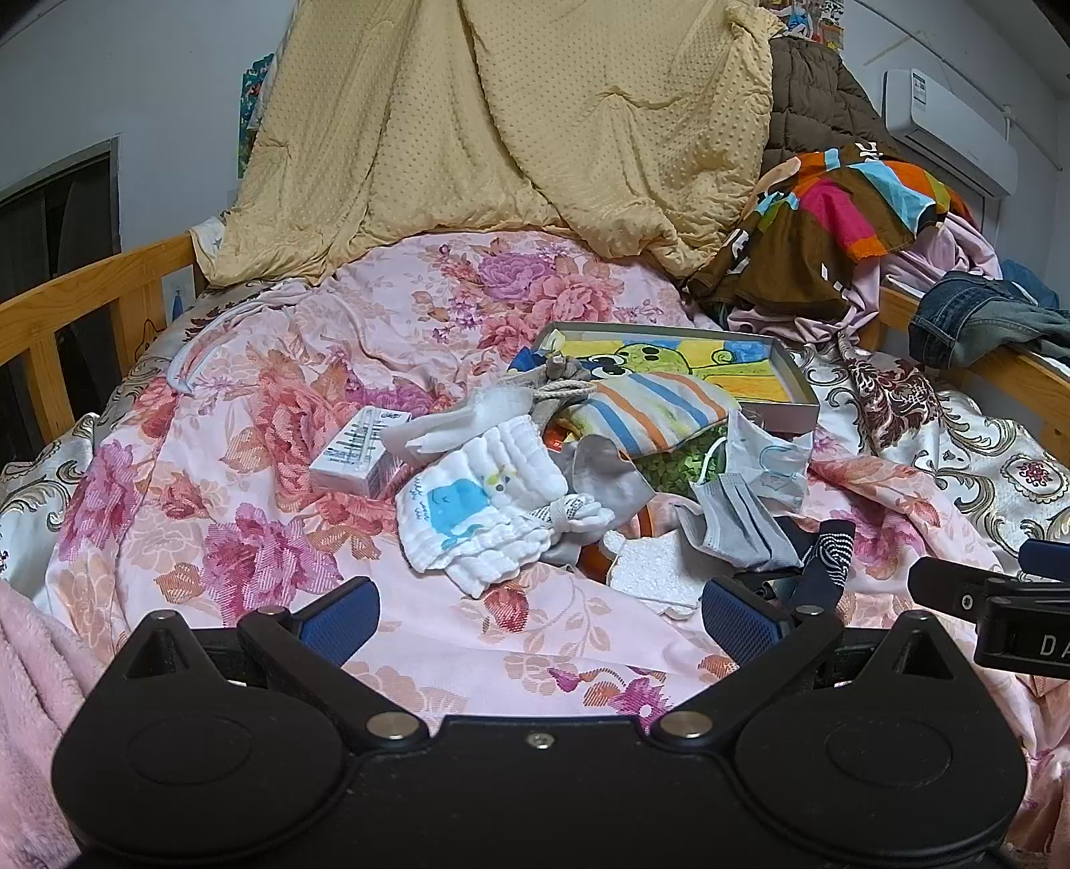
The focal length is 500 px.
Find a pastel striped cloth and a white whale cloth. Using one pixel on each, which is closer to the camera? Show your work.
Pastel striped cloth: pixel (652, 412), depth ≈ 40.9 cm
White whale cloth: pixel (481, 514), depth ≈ 32.0 cm
Compare the depths: 32.0 < 40.9
Answer: white whale cloth
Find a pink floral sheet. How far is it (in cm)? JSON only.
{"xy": [194, 511], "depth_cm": 27.2}
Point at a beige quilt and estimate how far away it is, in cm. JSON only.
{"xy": [614, 125], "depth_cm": 96.2}
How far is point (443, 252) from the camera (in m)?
0.810
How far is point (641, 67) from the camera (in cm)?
91.6
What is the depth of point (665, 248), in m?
0.841
